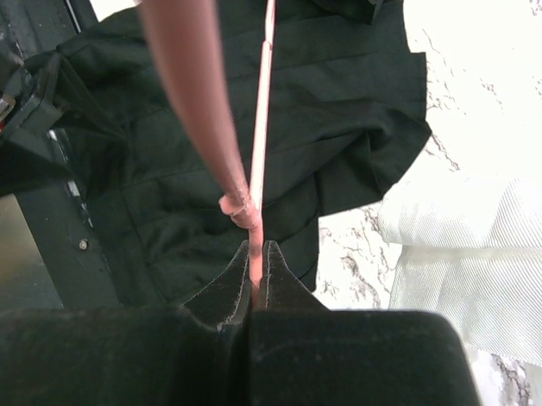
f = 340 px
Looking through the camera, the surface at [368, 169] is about 38 centimetres away.
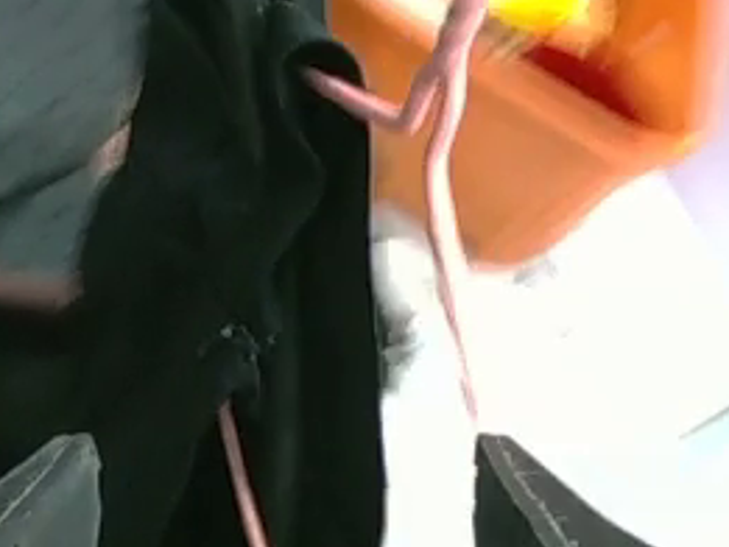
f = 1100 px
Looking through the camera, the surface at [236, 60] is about 25 centimetres away.
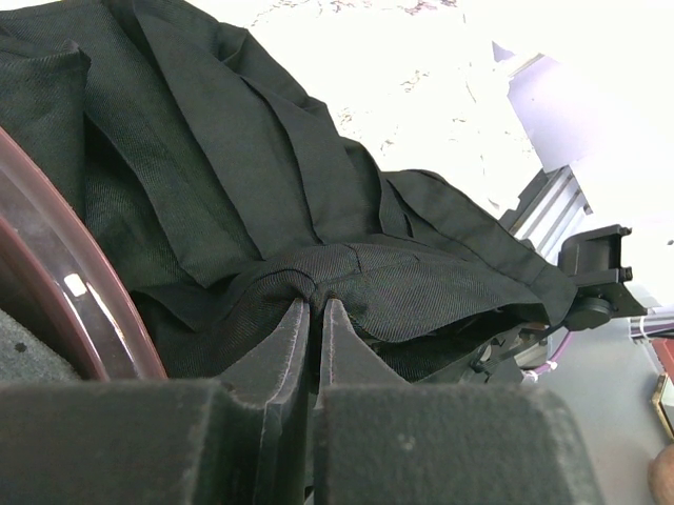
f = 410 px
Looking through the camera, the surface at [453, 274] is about 18 centimetres away.
